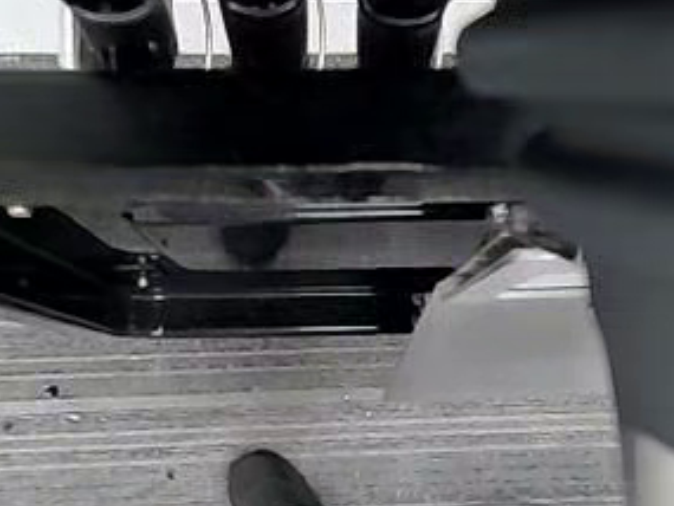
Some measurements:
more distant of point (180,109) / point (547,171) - point (180,109)
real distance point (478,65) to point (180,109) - 5.7 cm
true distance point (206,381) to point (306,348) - 9.8 cm
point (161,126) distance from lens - 10.8 cm
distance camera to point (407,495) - 66.8 cm
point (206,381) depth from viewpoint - 68.9 cm
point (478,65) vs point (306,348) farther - point (306,348)
